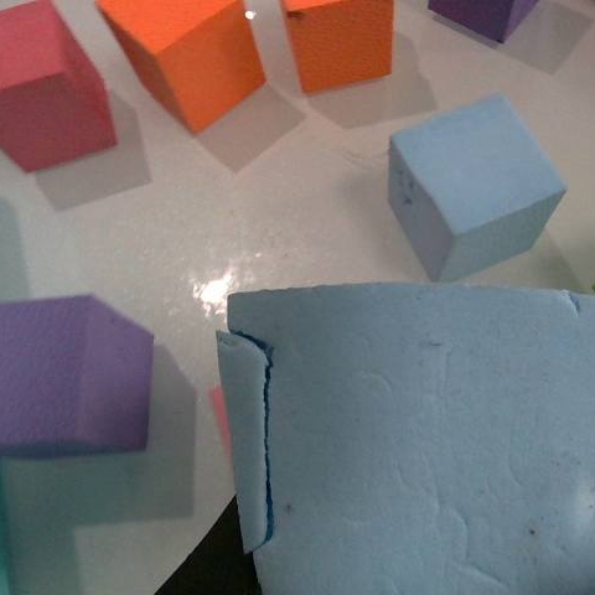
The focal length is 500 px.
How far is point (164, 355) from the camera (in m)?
0.262
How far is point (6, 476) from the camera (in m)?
0.243
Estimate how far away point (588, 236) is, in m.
0.276
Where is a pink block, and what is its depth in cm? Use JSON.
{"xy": [31, 89], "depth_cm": 25.6}
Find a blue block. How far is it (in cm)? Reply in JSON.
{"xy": [474, 186], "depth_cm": 21.4}
